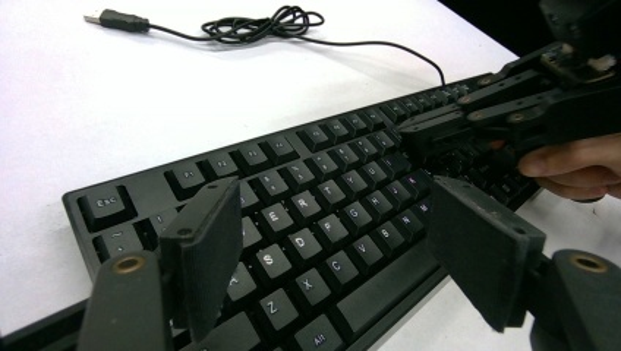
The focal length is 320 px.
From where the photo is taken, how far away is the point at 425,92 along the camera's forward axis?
0.977 feet

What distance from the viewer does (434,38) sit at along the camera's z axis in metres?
0.45

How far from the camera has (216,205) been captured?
8.3 centimetres

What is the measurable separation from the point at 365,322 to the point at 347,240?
42 mm

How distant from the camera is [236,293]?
134mm

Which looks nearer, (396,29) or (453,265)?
(453,265)

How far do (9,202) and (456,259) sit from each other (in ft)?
0.63

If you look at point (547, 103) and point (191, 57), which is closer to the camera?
point (547, 103)

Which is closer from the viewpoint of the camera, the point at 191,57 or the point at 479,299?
the point at 479,299

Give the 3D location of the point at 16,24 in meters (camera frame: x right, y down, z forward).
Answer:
(-0.210, -0.108, 0.226)

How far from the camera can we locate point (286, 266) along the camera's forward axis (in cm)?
14.8

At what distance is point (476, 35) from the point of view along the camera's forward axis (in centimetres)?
51.4

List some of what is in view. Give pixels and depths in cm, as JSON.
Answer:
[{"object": "USB plug", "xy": [117, 19], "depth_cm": 25.1}]

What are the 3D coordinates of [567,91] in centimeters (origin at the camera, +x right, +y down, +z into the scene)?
(14.1, -4.7, 17.3)

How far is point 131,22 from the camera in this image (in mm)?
253

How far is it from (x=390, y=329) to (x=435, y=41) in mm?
409

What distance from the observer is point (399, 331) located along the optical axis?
0.541 ft

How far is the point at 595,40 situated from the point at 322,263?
7.10 inches
